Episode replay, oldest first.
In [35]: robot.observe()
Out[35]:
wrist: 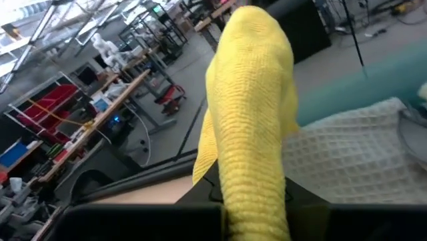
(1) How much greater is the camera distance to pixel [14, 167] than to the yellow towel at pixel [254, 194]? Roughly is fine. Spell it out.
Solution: three hundred eighteen centimetres
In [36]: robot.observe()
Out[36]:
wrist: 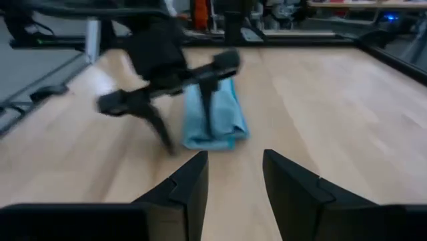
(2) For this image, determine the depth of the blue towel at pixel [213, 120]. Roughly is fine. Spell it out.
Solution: twenty-nine centimetres
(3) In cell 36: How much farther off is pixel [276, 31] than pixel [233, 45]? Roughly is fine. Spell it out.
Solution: ten centimetres
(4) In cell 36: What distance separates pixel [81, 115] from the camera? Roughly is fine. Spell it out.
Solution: thirty-four centimetres
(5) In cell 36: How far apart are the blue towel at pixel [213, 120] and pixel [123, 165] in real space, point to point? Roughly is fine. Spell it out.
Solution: thirteen centimetres
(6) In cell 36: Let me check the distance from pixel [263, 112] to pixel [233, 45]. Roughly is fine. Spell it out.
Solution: thirty-five centimetres
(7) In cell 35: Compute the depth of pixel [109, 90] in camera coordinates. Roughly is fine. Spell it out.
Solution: two hundred sixty-seven centimetres
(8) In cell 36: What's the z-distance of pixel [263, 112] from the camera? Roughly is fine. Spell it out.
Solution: thirty-five centimetres
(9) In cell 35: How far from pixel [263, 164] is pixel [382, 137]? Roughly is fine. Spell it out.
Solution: thirteen centimetres
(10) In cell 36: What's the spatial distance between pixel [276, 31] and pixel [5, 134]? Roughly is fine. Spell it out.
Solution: seventy-four centimetres
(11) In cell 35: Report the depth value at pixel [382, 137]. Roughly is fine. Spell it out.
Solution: fifteen centimetres
